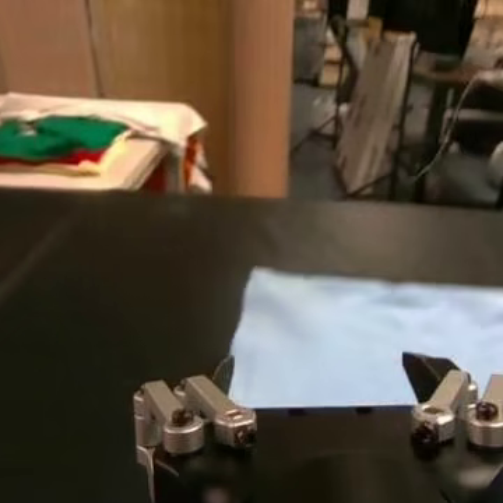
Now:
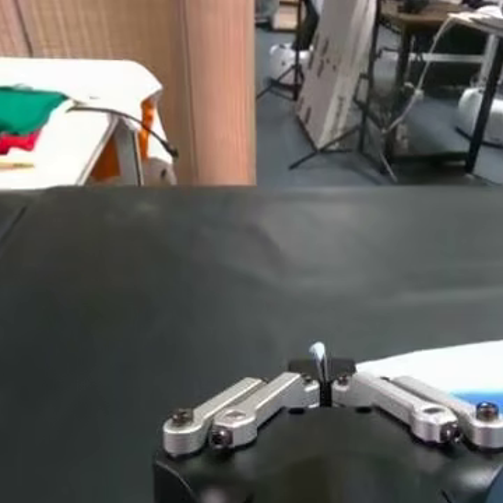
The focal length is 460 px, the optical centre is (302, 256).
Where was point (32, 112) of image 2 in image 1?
[102, 136]
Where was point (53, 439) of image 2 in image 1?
[97, 339]
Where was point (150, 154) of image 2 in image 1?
[191, 181]
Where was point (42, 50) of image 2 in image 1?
[111, 95]
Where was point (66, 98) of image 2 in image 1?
[128, 127]
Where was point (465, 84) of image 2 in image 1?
[499, 141]
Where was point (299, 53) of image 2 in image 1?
[339, 106]
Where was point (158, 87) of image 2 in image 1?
[203, 124]
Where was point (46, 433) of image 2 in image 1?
[92, 336]
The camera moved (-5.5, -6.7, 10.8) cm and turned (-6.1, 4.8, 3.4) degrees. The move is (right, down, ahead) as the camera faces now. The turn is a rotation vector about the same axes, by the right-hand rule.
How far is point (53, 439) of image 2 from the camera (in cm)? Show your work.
Same point in image 1: (97, 339)
Lens distortion: small
With the camera's turn undone = (97, 339) rotated by (6.1, -4.8, -3.4) degrees = (57, 305)
Parallax in y = 305 - 439 = -134 px
Pixels from centre = 305 - 256 = 49 px
Depth = (focal length × move down - pixels from centre × move ahead) / parallax = (460 × (-6.7) - 49 × 10.8) / (-134) = (-3082 - 529.2) / (-134) = -3611.2 / (-134) = 26.9 cm
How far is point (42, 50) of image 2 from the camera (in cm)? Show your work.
Same point in image 1: (111, 95)
Lens distortion: small
With the camera's turn undone = (111, 95) rotated by (6.1, -4.8, -3.4) degrees = (42, 44)
Parallax in y = 44 - 50 = -6 px, too small to triangulate
Depth ≈ 141.2 cm
